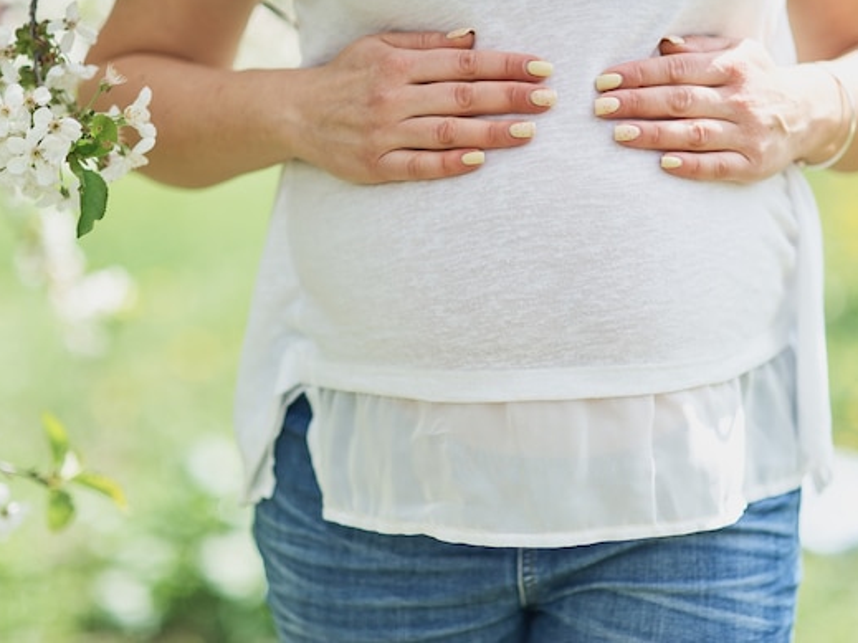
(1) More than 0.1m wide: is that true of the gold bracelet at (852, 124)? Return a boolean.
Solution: false
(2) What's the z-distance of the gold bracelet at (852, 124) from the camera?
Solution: 1.39m
